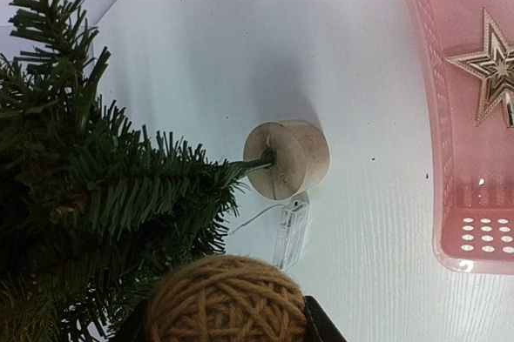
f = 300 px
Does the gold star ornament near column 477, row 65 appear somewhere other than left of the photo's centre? yes
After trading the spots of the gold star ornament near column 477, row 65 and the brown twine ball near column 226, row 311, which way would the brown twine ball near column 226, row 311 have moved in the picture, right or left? right
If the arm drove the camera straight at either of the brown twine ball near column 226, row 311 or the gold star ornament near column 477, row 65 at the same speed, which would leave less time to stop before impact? the brown twine ball
